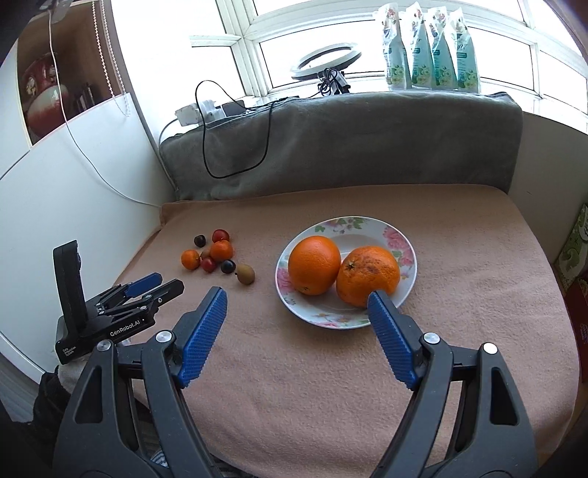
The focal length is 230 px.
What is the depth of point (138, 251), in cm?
48.3
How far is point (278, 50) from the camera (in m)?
0.905
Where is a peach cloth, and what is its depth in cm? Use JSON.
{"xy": [289, 397], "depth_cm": 18.8}
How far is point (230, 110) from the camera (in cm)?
45.2
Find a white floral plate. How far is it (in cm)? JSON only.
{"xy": [327, 311], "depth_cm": 24.7}
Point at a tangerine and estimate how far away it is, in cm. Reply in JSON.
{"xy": [315, 259], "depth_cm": 25.2}
